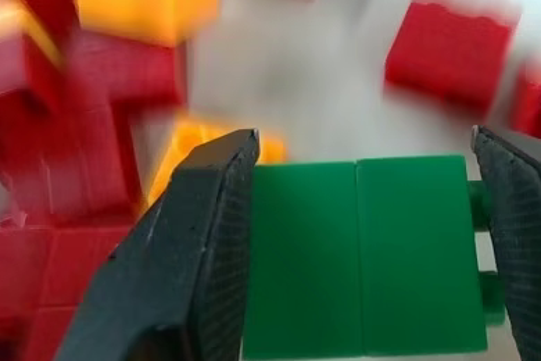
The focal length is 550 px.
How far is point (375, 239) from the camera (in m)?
0.094
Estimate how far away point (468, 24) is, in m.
0.159
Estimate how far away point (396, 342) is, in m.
0.088
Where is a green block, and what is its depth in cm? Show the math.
Position in the image: (368, 253)
Edge pixels: (366, 158), (374, 355)
Apparent size = √((374 − 366)² + (355 − 158)²) = 197 px
True size ≈ 3.2 cm
Distance from the camera = focal length × true size ÷ apparent size = 550 × 3.2 ÷ 197 = 8.9 cm
